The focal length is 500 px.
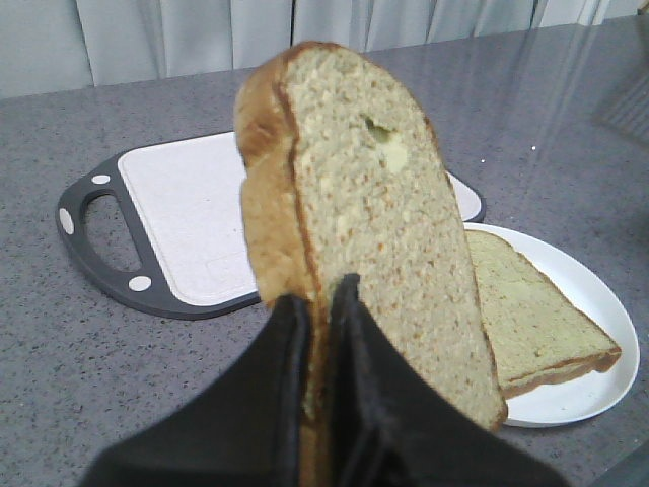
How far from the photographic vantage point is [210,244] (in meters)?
0.406

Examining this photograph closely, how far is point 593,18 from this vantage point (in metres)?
1.029

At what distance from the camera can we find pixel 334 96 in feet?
0.476

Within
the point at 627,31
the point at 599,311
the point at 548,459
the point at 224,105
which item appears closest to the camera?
the point at 548,459

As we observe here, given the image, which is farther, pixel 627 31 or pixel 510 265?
pixel 627 31

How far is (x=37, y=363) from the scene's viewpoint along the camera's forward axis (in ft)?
1.032

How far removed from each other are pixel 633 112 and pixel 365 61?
0.681 m

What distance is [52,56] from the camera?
0.592 meters

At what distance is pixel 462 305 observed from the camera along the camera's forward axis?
17.5 cm

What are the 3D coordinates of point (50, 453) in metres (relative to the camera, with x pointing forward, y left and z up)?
(0.271, 0.149, -0.126)

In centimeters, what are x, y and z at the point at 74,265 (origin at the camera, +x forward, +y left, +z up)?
(38.3, 19.2, -3.4)

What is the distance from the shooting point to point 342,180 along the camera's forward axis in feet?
0.457

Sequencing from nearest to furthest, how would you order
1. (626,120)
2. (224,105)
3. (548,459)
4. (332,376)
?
(332,376)
(548,459)
(224,105)
(626,120)

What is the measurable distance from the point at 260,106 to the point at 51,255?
32.9 cm

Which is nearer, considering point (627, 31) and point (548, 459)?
point (548, 459)

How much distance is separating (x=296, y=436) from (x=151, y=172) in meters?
0.442

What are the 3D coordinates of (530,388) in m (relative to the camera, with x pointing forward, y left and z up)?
(0.315, -0.129, -0.105)

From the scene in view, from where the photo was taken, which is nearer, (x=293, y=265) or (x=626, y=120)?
(x=293, y=265)

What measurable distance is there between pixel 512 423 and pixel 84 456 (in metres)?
0.242

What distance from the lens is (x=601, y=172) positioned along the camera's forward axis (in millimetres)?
554

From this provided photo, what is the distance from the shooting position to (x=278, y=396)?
0.076 metres

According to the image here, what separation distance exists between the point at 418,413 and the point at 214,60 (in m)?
0.702

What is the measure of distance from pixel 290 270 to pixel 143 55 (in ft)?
2.006
